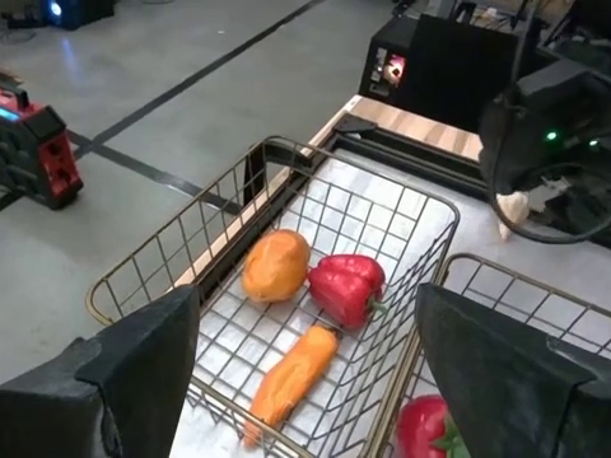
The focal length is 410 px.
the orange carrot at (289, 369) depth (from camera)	0.357m
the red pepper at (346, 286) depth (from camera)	0.405m
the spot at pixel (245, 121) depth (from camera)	2.215m
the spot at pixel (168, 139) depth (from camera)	2.021m
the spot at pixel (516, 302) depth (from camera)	0.498m
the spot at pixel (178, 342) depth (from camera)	0.086m
